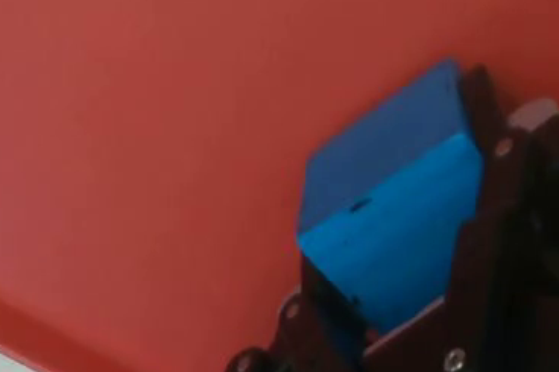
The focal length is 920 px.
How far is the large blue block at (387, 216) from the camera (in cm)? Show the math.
Real size ≈ 4.8 cm
Endpoints: (317, 267), (477, 151)
Size in the image = √((477 - 317)² + (267 - 151)²) = 198 px
Distance from the camera = focal length · real size / size in the image = 920 · 4.8 / 198 = 22.3 cm
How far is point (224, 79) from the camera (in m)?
0.27
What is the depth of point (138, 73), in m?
0.27
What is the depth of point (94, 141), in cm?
27.8
